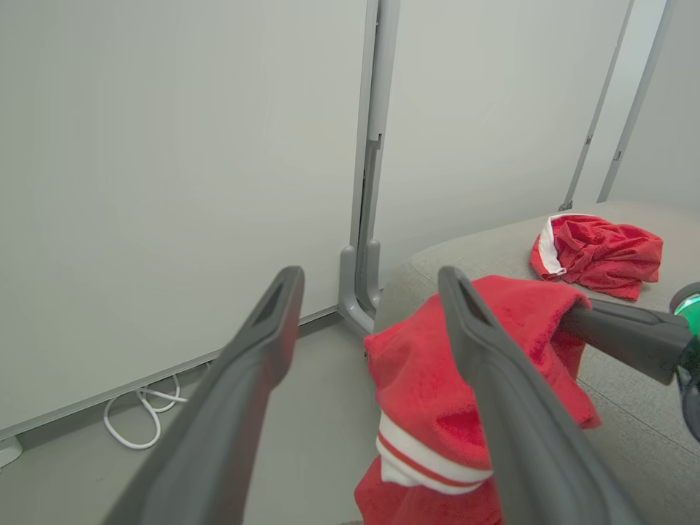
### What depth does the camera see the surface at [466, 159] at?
The camera sees the surface at [466, 159] at a depth of 38.3 in.

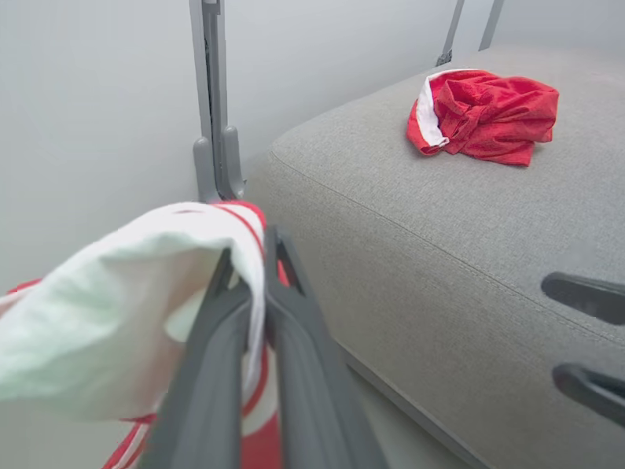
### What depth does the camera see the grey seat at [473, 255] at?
The camera sees the grey seat at [473, 255] at a depth of 16.2 in.

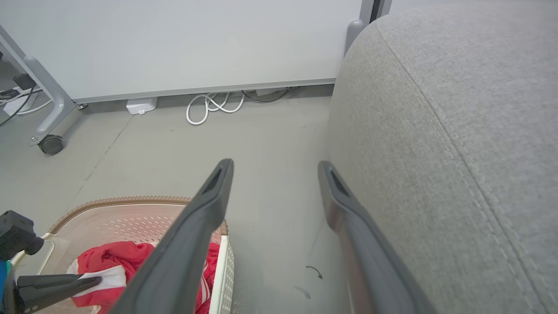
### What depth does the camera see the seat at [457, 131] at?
The camera sees the seat at [457, 131] at a depth of 5.5 in.

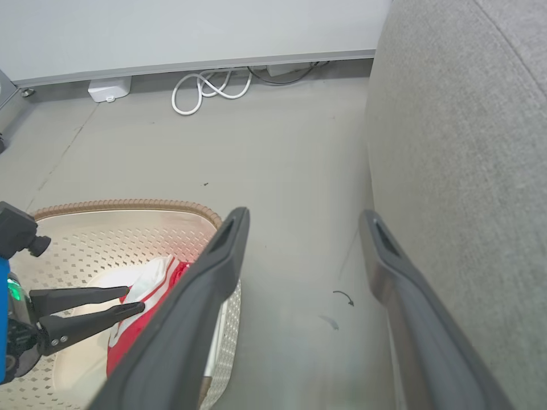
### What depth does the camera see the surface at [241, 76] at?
The camera sees the surface at [241, 76] at a depth of 28.8 in.

